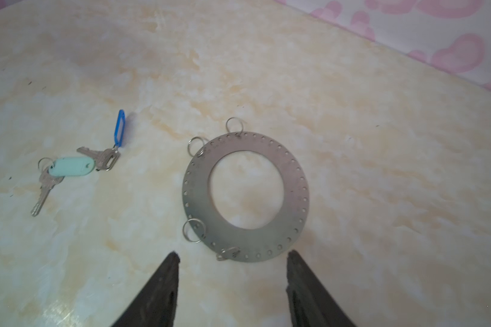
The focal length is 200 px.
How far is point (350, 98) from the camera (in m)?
0.30
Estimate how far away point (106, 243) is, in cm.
19.9
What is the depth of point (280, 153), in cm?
24.9
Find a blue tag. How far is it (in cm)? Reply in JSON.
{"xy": [118, 133], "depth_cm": 24.4}
